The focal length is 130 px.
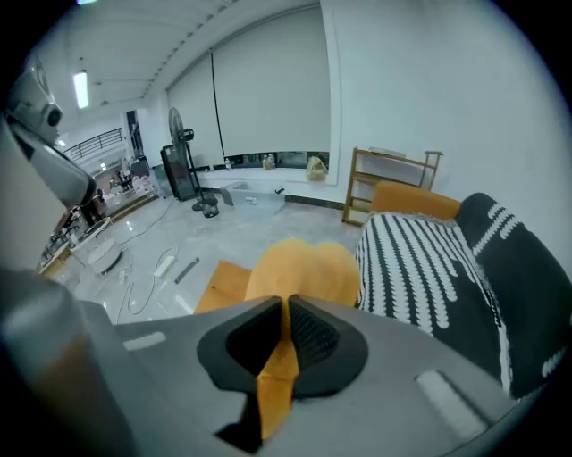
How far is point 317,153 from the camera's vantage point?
1449 mm

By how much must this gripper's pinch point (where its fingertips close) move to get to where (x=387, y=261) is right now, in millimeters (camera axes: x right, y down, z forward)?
(367, 66, 301)

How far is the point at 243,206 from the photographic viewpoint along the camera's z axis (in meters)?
1.57

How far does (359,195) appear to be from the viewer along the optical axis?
4.330 feet

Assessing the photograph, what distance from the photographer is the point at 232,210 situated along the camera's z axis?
5.527 ft

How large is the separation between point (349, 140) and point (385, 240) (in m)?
1.09

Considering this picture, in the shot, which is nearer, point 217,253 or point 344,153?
point 217,253

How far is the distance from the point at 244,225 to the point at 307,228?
2.075ft

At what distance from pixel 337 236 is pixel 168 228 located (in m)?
1.97

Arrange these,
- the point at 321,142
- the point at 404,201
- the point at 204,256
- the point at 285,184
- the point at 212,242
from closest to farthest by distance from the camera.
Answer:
the point at 404,201 < the point at 204,256 < the point at 212,242 < the point at 321,142 < the point at 285,184

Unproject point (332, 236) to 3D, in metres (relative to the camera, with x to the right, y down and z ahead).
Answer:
(0.410, 0.066, 1.138)

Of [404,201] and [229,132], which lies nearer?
[404,201]

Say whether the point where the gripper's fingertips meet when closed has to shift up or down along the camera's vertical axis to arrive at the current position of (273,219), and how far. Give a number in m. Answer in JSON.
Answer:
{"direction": "up", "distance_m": 0.152}

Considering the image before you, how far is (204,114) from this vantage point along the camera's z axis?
173.8 centimetres

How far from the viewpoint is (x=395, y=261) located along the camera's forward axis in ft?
1.30

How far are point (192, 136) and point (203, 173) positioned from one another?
0.99 metres

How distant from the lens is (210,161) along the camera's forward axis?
2.23 m

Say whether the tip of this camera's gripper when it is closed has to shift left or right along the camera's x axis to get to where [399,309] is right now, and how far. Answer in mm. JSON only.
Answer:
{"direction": "right", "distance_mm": 308}

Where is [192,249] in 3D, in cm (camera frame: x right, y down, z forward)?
(-83.9, 19.0, 107.9)

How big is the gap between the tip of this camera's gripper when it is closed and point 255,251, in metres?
0.96

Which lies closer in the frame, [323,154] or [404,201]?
[404,201]

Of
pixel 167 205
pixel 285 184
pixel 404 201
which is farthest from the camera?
pixel 167 205

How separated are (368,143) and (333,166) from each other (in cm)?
41.1

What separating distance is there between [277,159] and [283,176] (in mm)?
461

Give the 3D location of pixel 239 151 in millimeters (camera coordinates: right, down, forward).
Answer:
(-703, -1192, 1869)

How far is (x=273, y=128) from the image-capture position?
1.48 metres

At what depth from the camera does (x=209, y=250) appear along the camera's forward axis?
1.06 metres
